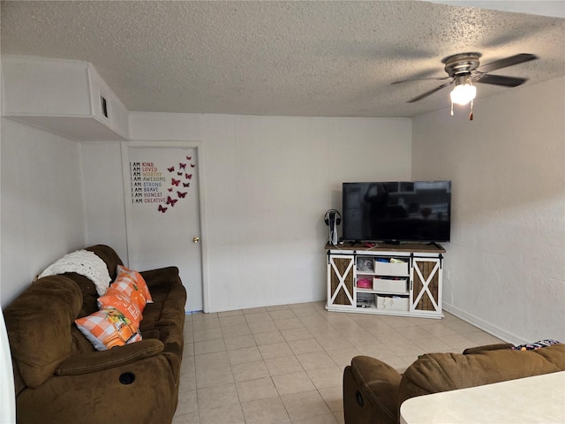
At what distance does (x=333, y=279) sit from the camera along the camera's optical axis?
420 centimetres

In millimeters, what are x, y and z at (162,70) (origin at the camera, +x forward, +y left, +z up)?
(2490, 852, 1009)

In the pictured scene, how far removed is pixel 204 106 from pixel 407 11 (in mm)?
2448

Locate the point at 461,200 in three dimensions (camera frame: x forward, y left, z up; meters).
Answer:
(3.85, -1.97, 0.13)

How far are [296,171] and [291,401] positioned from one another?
2.65 metres

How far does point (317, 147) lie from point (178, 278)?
2.29m

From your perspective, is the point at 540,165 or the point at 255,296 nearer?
the point at 540,165

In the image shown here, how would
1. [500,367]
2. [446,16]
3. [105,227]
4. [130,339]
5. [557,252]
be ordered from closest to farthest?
[500,367] < [446,16] < [130,339] < [557,252] < [105,227]

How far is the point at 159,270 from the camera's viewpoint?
12.3 feet

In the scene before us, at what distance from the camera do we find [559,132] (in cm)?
278

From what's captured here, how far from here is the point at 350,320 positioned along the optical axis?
3967 mm

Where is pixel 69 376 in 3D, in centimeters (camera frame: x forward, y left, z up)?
(180, 110, -85)

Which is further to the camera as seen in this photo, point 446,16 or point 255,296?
point 255,296

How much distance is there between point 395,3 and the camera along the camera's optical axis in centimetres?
160

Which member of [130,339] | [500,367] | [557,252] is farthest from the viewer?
[557,252]

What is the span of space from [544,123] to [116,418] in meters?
3.70

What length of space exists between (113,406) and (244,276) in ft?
8.47

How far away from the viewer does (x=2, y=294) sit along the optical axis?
201 cm

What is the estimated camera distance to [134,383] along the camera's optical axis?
1880 mm

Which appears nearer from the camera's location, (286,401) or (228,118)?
(286,401)

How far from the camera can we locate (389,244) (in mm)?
4266

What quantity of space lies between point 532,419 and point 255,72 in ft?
8.03

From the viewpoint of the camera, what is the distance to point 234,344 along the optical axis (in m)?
3.42
